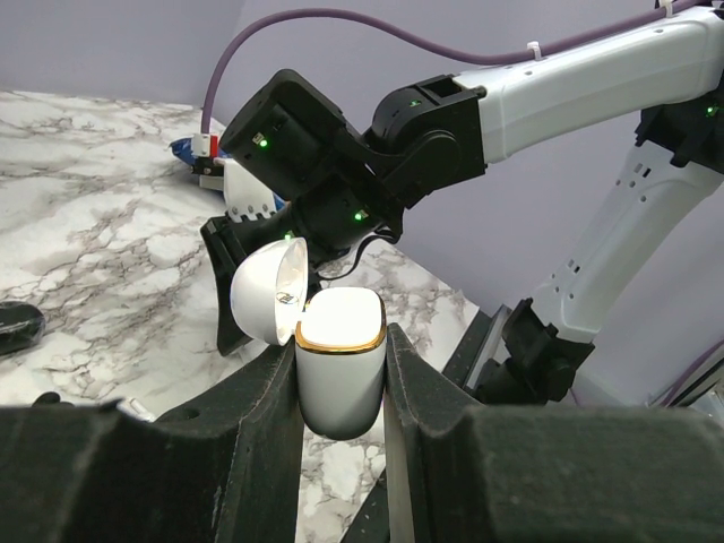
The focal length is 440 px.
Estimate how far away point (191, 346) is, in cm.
40.5
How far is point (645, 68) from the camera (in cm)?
29.9
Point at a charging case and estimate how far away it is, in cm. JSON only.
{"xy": [341, 328], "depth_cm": 10.8}
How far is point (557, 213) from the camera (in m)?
0.726
